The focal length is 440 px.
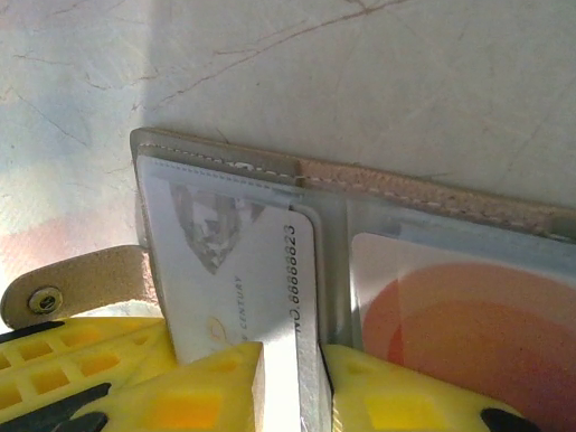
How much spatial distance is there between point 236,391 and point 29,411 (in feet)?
0.213

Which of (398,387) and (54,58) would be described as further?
(54,58)

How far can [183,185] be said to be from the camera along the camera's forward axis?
0.105 metres

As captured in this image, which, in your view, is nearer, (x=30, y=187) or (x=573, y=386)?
(x=573, y=386)

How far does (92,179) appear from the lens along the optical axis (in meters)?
0.155

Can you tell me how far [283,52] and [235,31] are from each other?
0.043 ft

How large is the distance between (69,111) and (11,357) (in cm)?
8.0

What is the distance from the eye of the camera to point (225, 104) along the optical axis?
97mm

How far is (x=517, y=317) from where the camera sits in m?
0.070

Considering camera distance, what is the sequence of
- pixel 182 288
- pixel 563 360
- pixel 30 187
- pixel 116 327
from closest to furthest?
pixel 563 360
pixel 182 288
pixel 116 327
pixel 30 187

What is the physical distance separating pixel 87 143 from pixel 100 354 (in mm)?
69

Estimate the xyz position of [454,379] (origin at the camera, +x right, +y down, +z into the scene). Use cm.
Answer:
(3.0, 3.0, 8.0)

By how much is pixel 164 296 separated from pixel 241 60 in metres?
0.071

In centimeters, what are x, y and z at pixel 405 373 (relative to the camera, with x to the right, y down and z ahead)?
(2.0, 2.7, 7.6)

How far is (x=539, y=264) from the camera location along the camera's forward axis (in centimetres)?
6.5

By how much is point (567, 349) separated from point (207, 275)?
7.6 cm

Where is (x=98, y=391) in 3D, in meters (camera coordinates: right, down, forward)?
(-0.048, 0.044, 0.112)

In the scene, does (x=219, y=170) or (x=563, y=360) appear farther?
(x=219, y=170)

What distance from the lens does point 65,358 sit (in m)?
0.123

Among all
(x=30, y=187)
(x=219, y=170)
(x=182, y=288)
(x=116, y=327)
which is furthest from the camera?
(x=30, y=187)

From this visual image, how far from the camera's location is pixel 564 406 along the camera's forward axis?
0.070 m

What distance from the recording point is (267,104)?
8.9 cm

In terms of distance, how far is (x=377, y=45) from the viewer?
0.069m
